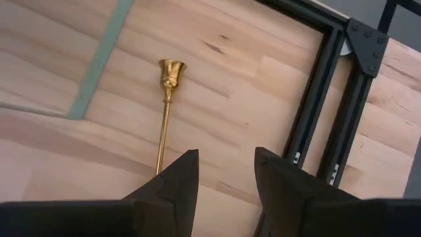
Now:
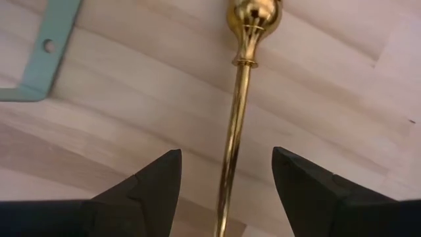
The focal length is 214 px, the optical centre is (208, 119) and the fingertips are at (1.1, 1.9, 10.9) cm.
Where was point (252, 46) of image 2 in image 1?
[170, 95]
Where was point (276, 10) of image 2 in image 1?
[177, 83]
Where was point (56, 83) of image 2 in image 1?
[86, 112]
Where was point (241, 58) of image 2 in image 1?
[166, 99]
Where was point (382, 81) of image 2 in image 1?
[232, 107]
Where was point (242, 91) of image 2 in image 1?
[166, 113]
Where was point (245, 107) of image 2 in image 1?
[167, 121]
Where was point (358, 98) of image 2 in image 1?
[222, 114]
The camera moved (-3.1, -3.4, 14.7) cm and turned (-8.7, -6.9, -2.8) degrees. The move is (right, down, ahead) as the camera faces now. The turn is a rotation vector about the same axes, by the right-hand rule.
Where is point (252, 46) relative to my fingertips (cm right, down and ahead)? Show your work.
Same point in image 1: (170, 95)
Lens distortion: small
With the camera's turn undone = (170, 95) rotated by (8.7, 6.9, 2.8) degrees = (197, 61)
Shift in x = 197 - 252 = -55 px
Pixels from centre = 197 - 208 = -11 px
Depth = (focal length * move right - pixels from centre * move ahead) / shift = (214 * (-3.1) - (-11) * 14.7) / (-55) = (-663.4 - (-161.7)) / (-55) = -501.7 / (-55) = 9.1 cm
Right of the camera = (x - centre x) * depth / focal length = (252 - 208) * 9.1 / 214 = 1.9 cm
Down from the camera = (y - centre y) * depth / focal length = (46 - 119) * 9.1 / 214 = -3.1 cm
From the fingertips = (right, down, depth) - fingertips = (1.9, -3.1, 9.1) - (1.1, 1.9, 10.9) = (0.8, -5.0, -1.8) cm
Between the fingers? no
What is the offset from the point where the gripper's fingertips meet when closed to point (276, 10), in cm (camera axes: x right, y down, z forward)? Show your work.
Same point in image 1: (177, 83)
Lens distortion: small
With the camera's turn undone = (177, 83) rotated by (8.7, 6.9, 2.8) degrees = (205, 48)
Shift in x = 205 - 276 = -71 px
Pixels from centre = 205 - 208 = -3 px
Depth = (focal length * move right - pixels from centre * move ahead) / shift = (214 * (-3.1) - (-3) * 14.7) / (-71) = (-663.4 - (-44.1)) / (-71) = -619.3 / (-71) = 8.7 cm
Right of the camera = (x - centre x) * depth / focal length = (276 - 208) * 8.7 / 214 = 2.8 cm
Down from the camera = (y - centre y) * depth / focal length = (10 - 119) * 8.7 / 214 = -4.4 cm
From the fingertips = (right, down, depth) - fingertips = (2.8, -4.4, 8.7) - (1.1, 1.9, 10.9) = (1.7, -6.3, -2.2) cm
Between the fingers? no
